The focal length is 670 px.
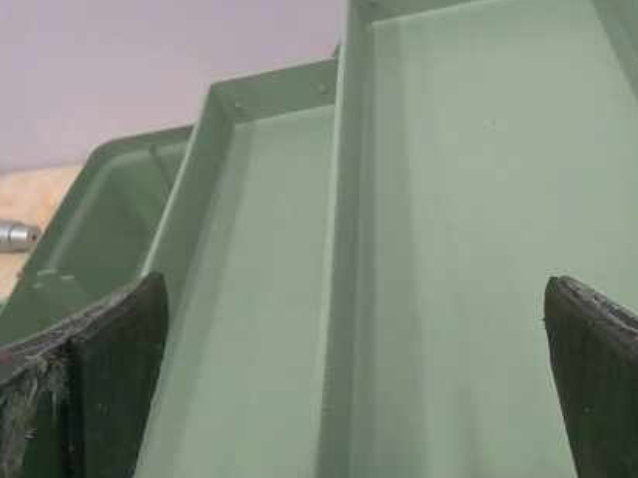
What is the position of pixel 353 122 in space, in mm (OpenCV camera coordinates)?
(20, -63, 361)

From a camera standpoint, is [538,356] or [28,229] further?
[28,229]

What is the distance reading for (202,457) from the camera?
331mm

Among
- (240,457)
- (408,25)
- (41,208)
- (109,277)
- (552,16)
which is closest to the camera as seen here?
(240,457)

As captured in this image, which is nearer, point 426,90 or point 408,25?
point 426,90

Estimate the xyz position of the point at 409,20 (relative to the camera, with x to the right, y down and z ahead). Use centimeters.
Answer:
(6.2, -14.8, 44.4)

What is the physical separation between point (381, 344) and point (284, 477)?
83 mm

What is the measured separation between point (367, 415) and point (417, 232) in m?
0.093

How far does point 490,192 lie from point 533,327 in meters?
0.079

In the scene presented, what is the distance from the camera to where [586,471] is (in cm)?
12.0

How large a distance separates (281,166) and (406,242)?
0.190 meters

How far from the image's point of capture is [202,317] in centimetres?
39.5

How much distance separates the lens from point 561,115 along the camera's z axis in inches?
13.39

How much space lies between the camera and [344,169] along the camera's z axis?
12.44 inches

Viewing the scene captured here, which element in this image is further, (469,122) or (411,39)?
(411,39)

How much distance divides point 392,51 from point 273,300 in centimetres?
17.5

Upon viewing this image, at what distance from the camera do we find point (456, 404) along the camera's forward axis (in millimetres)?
252

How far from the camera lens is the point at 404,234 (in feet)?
1.034

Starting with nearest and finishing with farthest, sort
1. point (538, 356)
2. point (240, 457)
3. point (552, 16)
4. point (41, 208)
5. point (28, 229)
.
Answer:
point (538, 356) < point (240, 457) < point (552, 16) < point (28, 229) < point (41, 208)

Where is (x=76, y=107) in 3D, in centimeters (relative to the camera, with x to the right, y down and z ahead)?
(-27.7, -15.3, 78.6)

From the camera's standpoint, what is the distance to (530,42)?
0.390 m

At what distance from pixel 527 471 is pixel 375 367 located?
2.80 inches

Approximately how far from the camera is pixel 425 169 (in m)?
0.342
